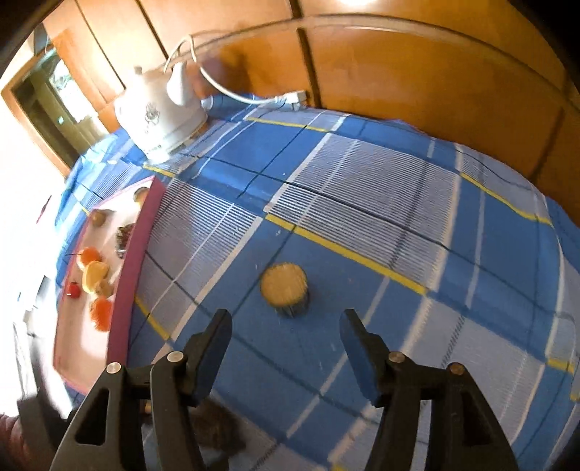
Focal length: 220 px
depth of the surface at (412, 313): 14.8 cm
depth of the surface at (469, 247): 15.5 cm
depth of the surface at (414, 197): 19.3 cm
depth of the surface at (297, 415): 13.2 cm
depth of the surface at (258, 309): 18.0 cm
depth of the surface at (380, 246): 18.0 cm
